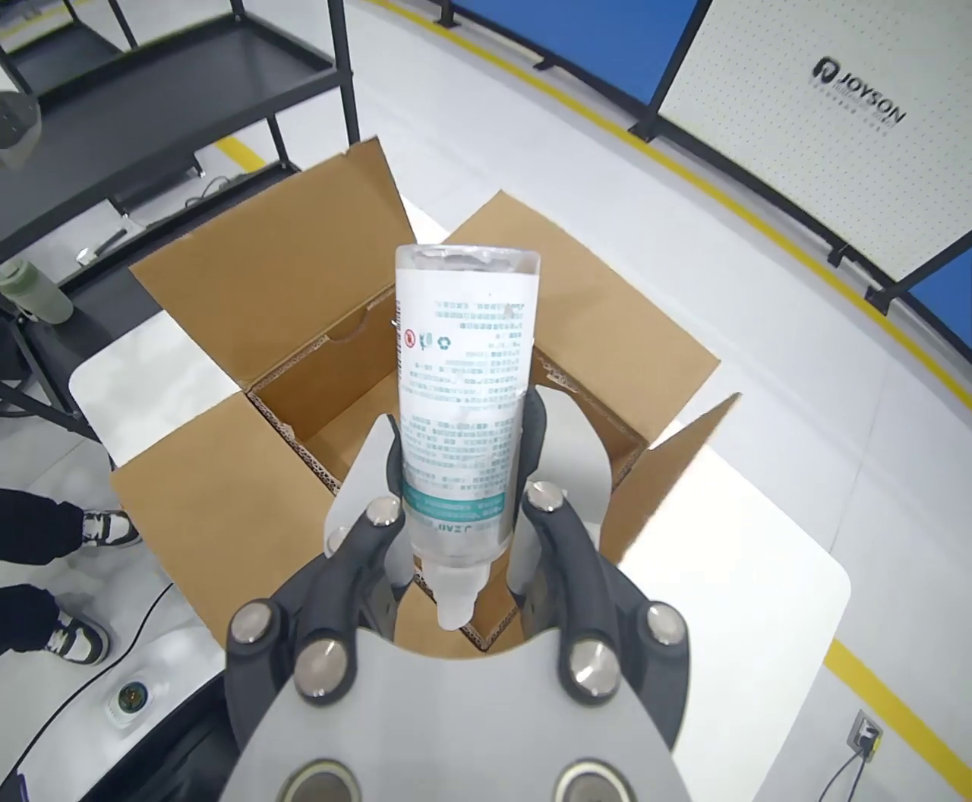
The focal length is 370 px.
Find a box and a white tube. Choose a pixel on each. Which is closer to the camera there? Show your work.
Box: pixel (285, 288), depth ≈ 30.8 cm
White tube: pixel (467, 304), depth ≈ 9.3 cm
Comparison: 9.3 < 30.8
Closer: white tube
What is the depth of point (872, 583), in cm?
118.4
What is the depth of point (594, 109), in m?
2.059
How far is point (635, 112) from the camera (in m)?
2.012
